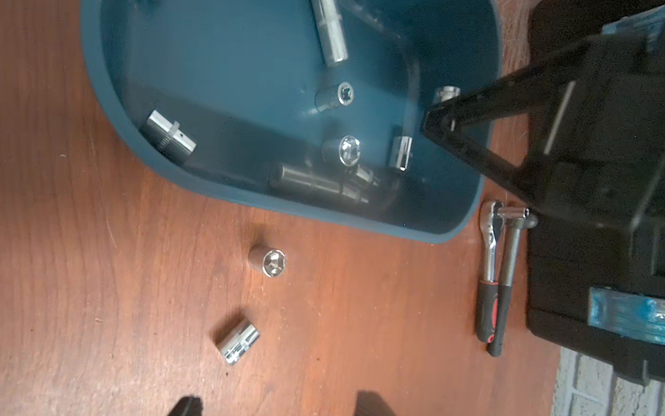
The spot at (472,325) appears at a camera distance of 39.1 cm.
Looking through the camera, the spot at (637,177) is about 13.0 cm away.
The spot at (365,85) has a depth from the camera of 25.8 cm.
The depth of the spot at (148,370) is 16.4 cm.
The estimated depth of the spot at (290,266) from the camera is 22.5 cm.
